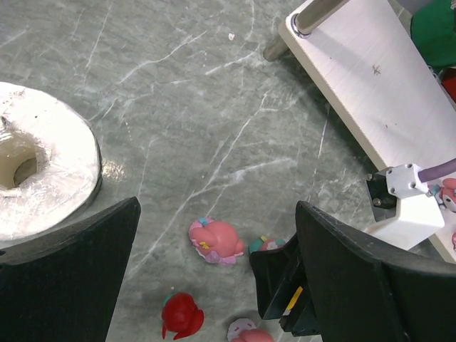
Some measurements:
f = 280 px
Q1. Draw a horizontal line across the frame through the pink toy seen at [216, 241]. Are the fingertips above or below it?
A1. above

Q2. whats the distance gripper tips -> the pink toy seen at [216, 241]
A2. approx. 0.126 meters

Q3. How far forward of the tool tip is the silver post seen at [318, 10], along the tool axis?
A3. approx. 0.241 meters

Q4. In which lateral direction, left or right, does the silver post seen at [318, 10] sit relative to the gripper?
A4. right

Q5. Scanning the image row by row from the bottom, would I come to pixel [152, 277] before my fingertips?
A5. yes

